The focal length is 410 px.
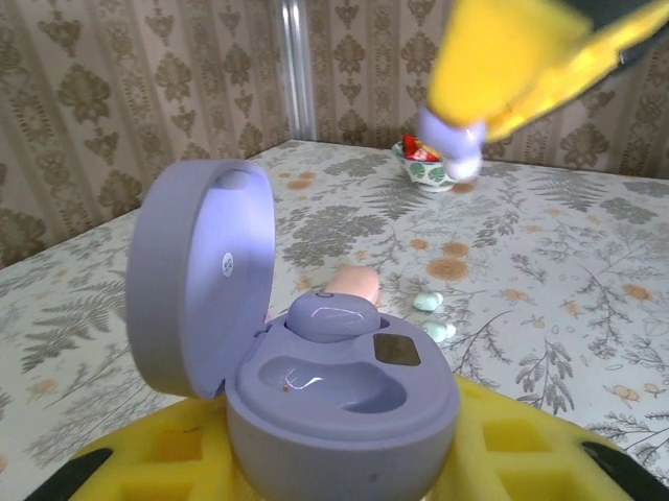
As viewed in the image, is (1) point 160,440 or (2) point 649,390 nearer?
(1) point 160,440

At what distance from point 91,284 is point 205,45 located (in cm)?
43.8

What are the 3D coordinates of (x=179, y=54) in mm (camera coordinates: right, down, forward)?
(-243, -300, 616)

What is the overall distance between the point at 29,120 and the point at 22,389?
0.33 meters

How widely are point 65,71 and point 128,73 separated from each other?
83 mm

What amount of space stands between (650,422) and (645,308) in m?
0.12

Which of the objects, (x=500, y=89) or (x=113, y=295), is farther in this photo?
(x=113, y=295)

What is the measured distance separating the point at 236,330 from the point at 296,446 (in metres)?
0.04

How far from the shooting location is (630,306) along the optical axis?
0.34 metres

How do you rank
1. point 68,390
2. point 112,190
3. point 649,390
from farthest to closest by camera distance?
point 112,190 → point 68,390 → point 649,390

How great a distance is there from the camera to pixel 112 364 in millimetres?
317

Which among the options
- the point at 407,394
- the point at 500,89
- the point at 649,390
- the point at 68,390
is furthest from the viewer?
the point at 68,390

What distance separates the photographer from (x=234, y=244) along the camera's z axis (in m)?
0.09

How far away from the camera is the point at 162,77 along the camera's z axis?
60.0 cm

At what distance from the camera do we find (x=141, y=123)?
58.7 centimetres

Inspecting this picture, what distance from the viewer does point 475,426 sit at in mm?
65

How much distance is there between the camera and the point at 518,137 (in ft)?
2.25

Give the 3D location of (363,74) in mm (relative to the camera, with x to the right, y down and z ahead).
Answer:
(48, -339, 778)

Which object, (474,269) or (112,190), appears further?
(112,190)

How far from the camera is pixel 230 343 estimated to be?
7.7 cm

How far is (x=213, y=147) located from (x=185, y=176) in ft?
2.31

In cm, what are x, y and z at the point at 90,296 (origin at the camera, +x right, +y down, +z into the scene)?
(-24.6, 4.6, 40.1)

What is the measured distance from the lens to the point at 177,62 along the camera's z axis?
24.23 inches
